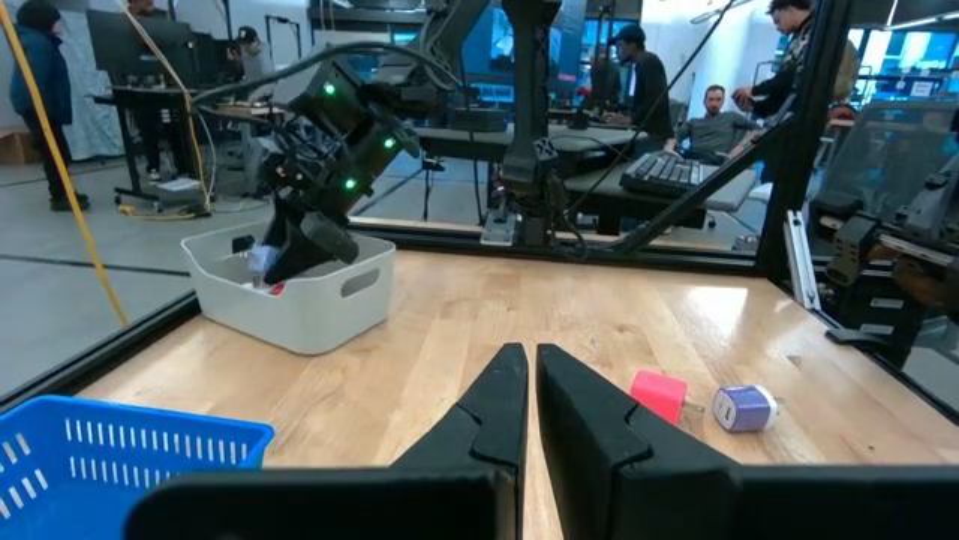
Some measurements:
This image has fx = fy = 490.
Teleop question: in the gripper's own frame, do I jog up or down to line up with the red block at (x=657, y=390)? Down.
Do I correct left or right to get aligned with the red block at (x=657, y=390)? right
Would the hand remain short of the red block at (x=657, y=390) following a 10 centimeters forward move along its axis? Yes.
